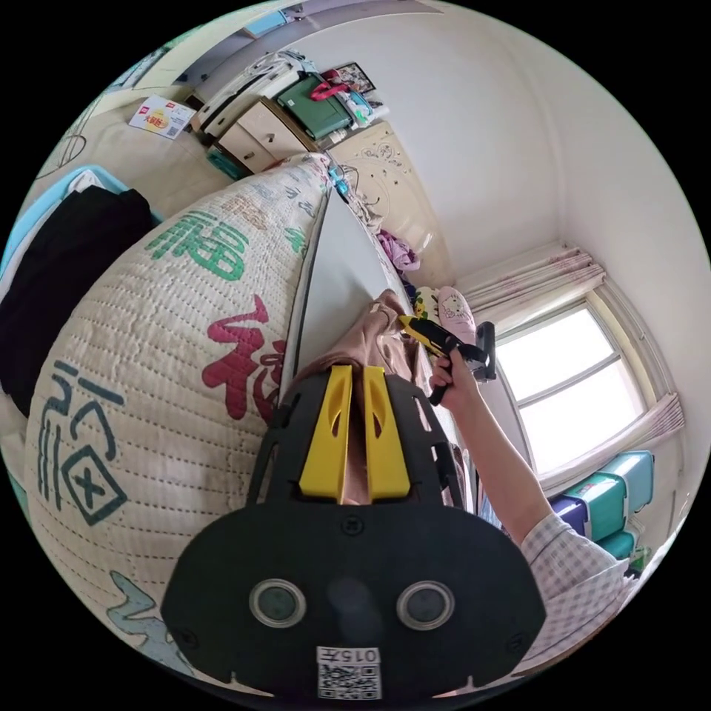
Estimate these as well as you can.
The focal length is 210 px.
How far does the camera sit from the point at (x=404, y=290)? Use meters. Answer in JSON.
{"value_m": 1.87}

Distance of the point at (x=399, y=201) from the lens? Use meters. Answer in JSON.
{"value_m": 1.61}

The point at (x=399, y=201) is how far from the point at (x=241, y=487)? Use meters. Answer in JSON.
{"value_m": 2.24}

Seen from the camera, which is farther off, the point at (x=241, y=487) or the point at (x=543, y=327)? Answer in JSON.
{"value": "point at (x=543, y=327)"}

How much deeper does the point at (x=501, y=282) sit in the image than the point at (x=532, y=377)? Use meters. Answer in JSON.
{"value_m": 0.27}

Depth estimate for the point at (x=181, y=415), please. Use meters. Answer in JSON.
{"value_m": 0.09}

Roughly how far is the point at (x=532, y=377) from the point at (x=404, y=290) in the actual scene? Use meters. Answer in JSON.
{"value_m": 1.66}

